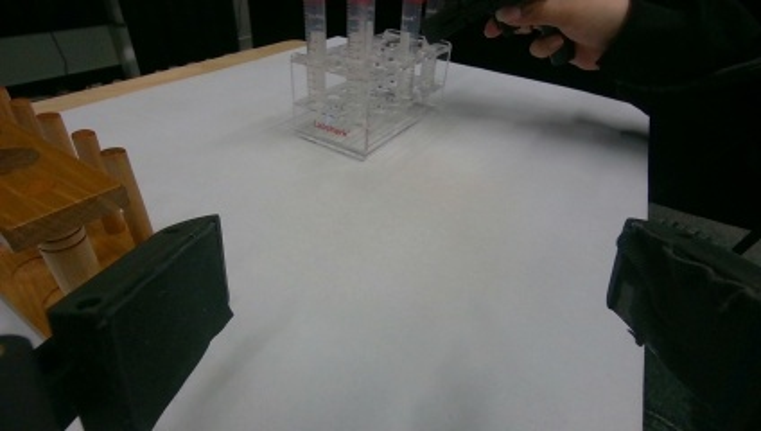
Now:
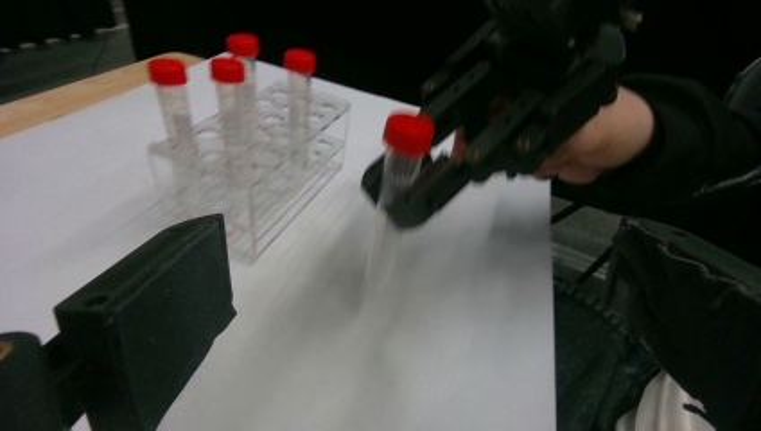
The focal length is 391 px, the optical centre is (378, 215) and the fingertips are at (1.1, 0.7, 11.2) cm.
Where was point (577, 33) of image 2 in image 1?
out of view
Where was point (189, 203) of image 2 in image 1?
[316, 109]
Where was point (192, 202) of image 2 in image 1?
[318, 108]
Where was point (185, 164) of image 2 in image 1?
[317, 70]
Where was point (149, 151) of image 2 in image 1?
[291, 58]
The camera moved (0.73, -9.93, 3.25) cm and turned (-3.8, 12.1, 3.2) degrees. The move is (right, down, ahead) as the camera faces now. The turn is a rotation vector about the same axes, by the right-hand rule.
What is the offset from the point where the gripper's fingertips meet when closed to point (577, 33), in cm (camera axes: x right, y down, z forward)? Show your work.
Same point in image 1: out of view, so can't triangulate
Estimated depth ≈ 17.3 cm
Right of the camera ≈ 8.9 cm
Down from the camera ≈ -8.2 cm
From the fingertips = (right, down, depth) − fingertips = (8.9, -8.2, 17.3) − (1.1, 0.7, 11.2) = (7.8, -8.9, 6.1) cm
If I closed now, would that point be between the fingertips? no
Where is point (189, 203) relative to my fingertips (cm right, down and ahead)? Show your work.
Same point in image 1: (316, 109)
Lens distortion: small
With the camera's turn undone = (316, 109) rotated by (3.8, -12.1, -3.2) degrees = (217, 79)
Shift in y = 79 − 203 = -124 px
Pixels from centre = 79 − 215 = -136 px
Depth = (focal length × move down − pixels from centre × move ahead) / shift = (391 × (-9.93) − (-136) × 3.25) / (-124) = (-3882.63 − (-442)) / (-124) = -3440.63 / (-124) = 27.7 cm
Right of the camera = (x − centre x) × depth / focal length = (189 − 378) × 27.7 / 391 = -13.4 cm
Down from the camera = (y − centre y) × depth / focal length = (203 − 215) × 27.7 / 391 = -0.9 cm
From the fingertips = (right, down, depth) − fingertips = (-13.4, -0.9, 27.7) − (1.1, 0.7, 11.2) = (-14.5, -1.6, 16.5) cm
If I closed now, would that point be between the fingertips? no
